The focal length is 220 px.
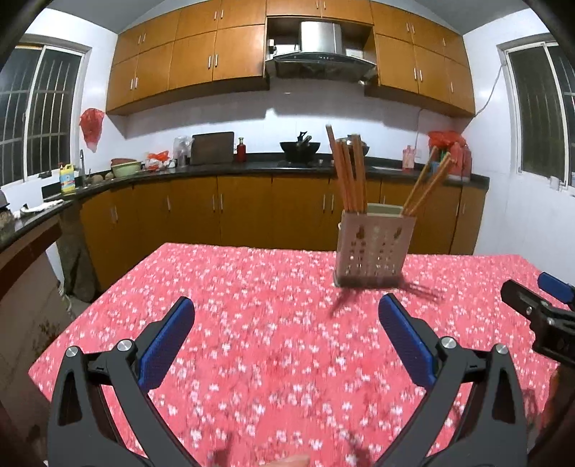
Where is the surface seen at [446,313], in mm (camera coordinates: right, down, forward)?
(279, 141, 295)

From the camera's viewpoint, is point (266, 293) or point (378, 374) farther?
point (266, 293)

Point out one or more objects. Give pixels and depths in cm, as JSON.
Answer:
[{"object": "pale perforated utensil holder", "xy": [374, 248], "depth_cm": 36.4}, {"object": "dark kitchen counter", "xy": [252, 167], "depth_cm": 150.3}, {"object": "wok", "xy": [300, 147], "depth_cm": 153.7}, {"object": "red flowered tablecloth", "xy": [270, 341], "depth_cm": 27.1}]

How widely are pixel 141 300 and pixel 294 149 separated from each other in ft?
4.880

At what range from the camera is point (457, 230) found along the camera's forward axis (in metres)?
1.538

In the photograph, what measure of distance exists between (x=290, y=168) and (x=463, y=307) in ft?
4.255

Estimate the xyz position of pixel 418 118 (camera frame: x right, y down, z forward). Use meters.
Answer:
(1.346, -1.171, 1.751)

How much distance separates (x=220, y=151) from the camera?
1876mm

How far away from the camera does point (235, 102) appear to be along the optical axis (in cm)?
177.7

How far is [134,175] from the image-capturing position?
157.9 cm

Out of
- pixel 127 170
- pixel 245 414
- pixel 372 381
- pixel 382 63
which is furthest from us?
pixel 127 170

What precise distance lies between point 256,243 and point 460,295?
138.5cm

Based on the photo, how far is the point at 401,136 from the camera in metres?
1.829

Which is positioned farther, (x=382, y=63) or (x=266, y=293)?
(x=382, y=63)

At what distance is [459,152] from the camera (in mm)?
1485

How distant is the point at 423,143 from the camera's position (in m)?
1.835

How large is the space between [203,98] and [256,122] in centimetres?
60.4

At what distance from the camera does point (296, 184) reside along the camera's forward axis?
1.456m
